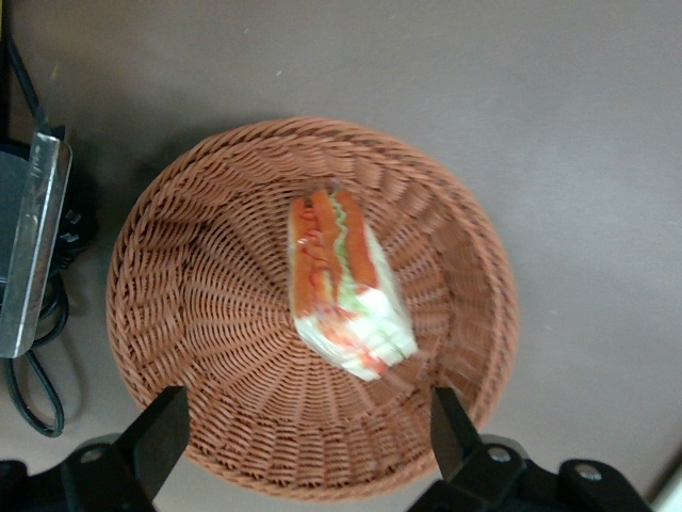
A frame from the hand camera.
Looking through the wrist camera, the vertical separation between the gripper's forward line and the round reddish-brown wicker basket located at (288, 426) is 4.8 in down.
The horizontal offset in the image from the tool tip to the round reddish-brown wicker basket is 1.4 in left.
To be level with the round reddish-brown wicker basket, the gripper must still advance 7.1 in.
